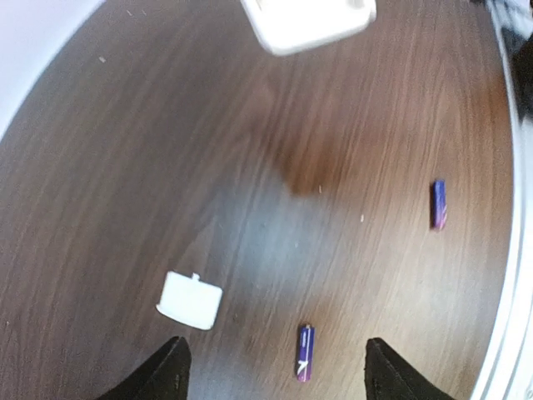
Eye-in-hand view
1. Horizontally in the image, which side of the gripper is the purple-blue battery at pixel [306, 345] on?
right
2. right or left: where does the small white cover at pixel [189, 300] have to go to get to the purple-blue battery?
right
